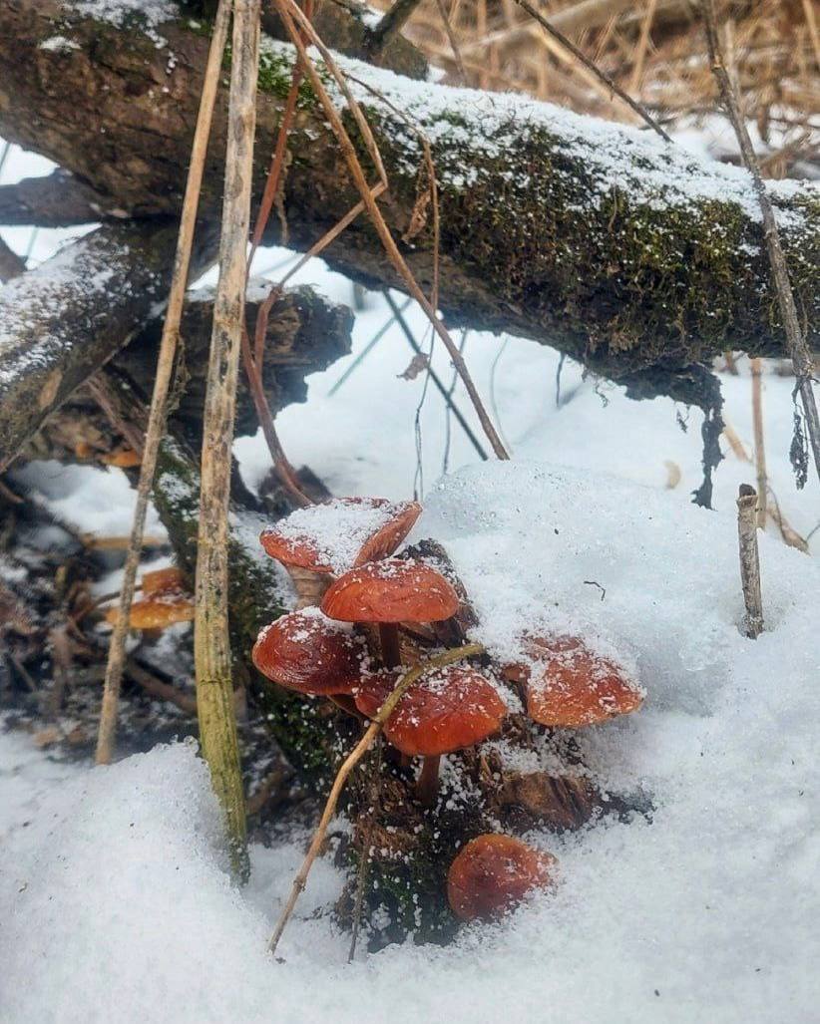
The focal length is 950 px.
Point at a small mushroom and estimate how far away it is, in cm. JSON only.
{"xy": [337, 538], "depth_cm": 27.1}
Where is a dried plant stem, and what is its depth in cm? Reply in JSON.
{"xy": [355, 760], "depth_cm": 22.7}
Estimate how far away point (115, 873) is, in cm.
24.2
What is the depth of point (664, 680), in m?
0.270
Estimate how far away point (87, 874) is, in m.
0.244
